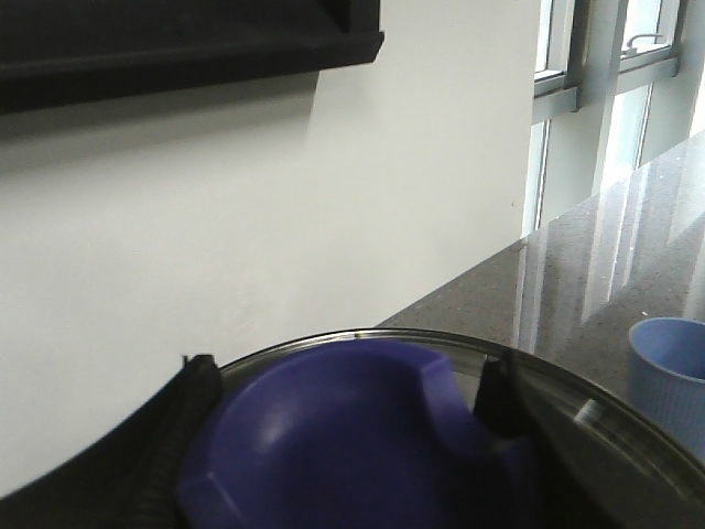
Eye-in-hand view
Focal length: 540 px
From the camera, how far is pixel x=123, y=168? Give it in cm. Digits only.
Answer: 36.9
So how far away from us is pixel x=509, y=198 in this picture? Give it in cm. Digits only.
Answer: 76.3
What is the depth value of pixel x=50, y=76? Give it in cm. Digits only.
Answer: 26.5
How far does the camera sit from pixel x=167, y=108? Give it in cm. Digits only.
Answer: 37.9
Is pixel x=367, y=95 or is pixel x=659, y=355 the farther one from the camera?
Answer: pixel x=367, y=95
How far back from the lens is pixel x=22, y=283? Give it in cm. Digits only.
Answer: 34.4
